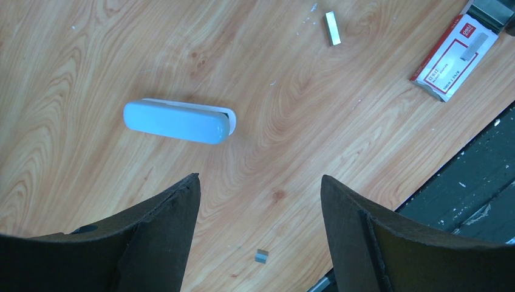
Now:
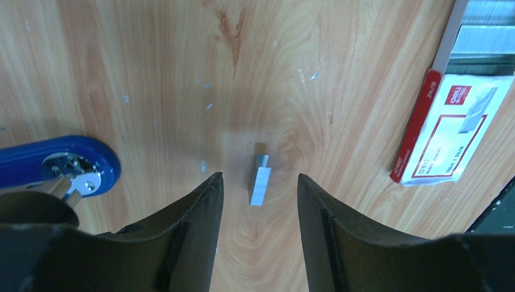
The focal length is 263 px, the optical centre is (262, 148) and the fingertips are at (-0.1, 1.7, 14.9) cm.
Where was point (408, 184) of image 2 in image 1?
[419, 84]
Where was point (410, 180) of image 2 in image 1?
[422, 81]
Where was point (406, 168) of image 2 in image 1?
[423, 71]
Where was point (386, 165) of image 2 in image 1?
[409, 73]
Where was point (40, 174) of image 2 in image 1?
out of view
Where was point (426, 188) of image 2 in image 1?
[424, 110]
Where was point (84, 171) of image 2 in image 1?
out of view
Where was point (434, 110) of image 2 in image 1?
[452, 34]
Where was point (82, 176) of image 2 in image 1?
out of view
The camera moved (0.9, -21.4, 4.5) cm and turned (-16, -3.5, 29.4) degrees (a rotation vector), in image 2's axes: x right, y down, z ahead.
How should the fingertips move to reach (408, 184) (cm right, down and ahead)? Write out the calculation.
Match in image 1: (419, 84)
Lens distortion: small
Without the rotation = (419, 84) rotated by (16, 3.5, -29.4) degrees = (386, -96)
Shift in y = -96 - 184 = -280 px
Pixels from centre = -96 - 148 = -244 px
Depth = (focal length * move down - pixels from centre * move ahead) / shift = (263 * (-21.4) - (-244) * 4.5) / (-280) = (-5628.2 - (-1098)) / (-280) = -4530.2 / (-280) = 16.2 cm
Right of the camera = (x - centre x) * depth / focal length = (408 - 262) * 16.2 / 263 = 9.0 cm
Down from the camera = (y - centre y) * depth / focal length = (184 - 148) * 16.2 / 263 = 2.2 cm
Offset = (right, down, depth) - fingertips = (9.0, 2.2, 16.2) - (-0.1, 1.7, 14.9) = (9.1, 0.5, 1.3) cm
Between the fingers? no
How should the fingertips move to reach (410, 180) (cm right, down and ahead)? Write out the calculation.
Match in image 1: (422, 81)
Lens distortion: small
Without the rotation = (422, 81) rotated by (16, 3.5, -29.4) degrees = (388, -103)
Shift in y = -103 - 180 = -283 px
Pixels from centre = -103 - 148 = -251 px
Depth = (focal length * move down - pixels from centre * move ahead) / shift = (263 * (-21.4) - (-251) * 4.5) / (-283) = (-5628.2 - (-1129.5)) / (-283) = -4498.7 / (-283) = 15.9 cm
Right of the camera ~ 9.1 cm
Down from the camera ~ 1.9 cm
Offset = (right, down, depth) - fingertips = (9.1, 1.9, 15.9) - (-0.1, 1.7, 14.9) = (9.2, 0.2, 1.0) cm
Between the fingers? no
